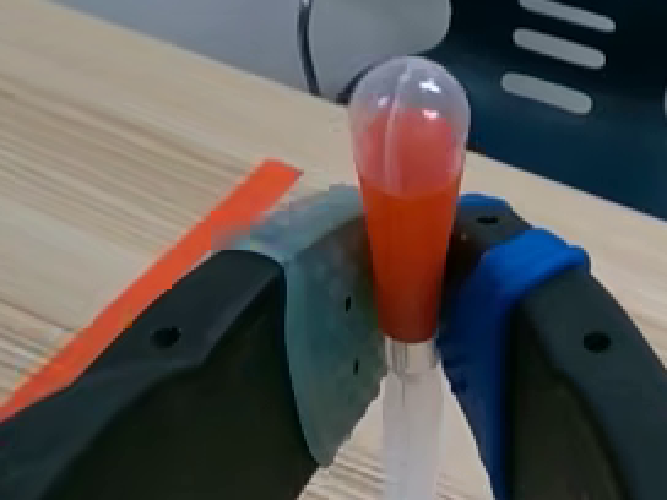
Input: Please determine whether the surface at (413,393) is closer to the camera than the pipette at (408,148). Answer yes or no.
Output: No
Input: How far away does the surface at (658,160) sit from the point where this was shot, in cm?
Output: 101.3 centimeters.
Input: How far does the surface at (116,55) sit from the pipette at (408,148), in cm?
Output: It's about 47.1 centimeters.
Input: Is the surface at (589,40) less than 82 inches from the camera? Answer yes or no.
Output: Yes
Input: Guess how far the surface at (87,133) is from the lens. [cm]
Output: The camera is 47.5 centimeters from the surface at (87,133).
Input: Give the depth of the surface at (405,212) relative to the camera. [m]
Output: It's about 0.091 meters away.
